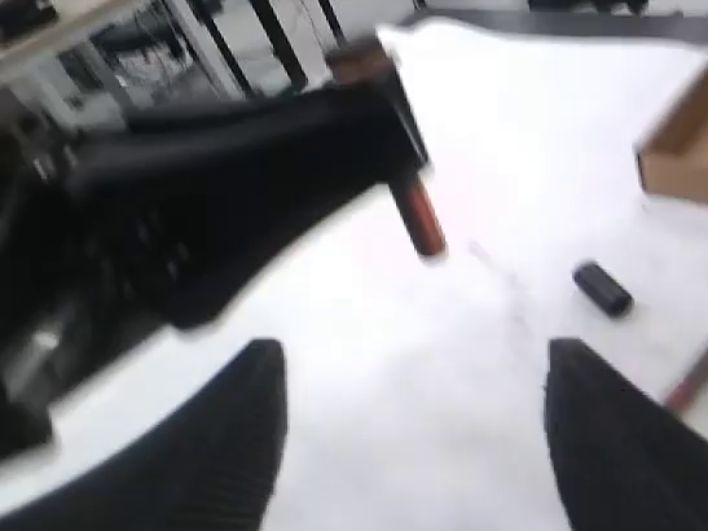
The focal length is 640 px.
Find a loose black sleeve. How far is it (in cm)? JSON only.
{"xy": [602, 289], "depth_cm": 34.9}
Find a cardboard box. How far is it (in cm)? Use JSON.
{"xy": [706, 178], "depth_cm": 37.5}
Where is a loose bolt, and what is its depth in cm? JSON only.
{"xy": [706, 359], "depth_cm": 30.3}
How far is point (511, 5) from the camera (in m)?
1.547
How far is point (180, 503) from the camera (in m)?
0.069
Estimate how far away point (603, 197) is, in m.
0.430
